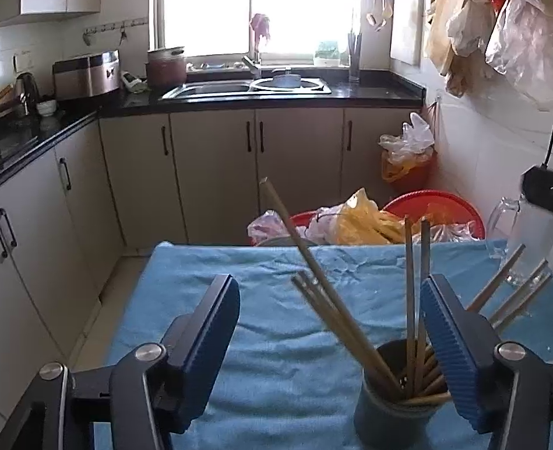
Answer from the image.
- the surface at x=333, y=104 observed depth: 137.4 centimeters
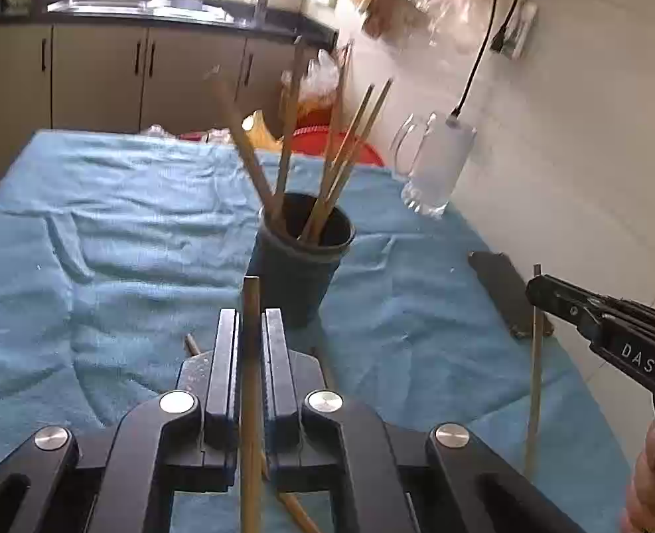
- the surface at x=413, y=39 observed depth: 96.5 centimeters
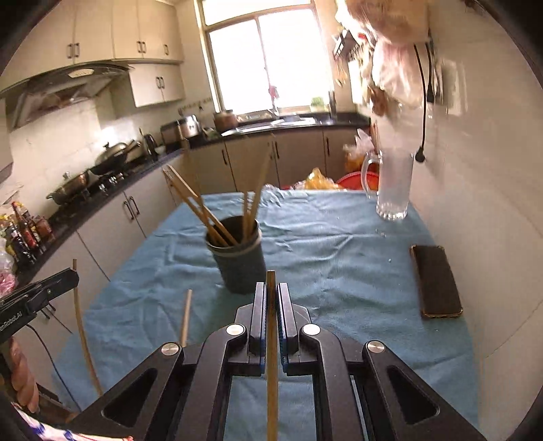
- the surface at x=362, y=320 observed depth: 25.0 centimeters
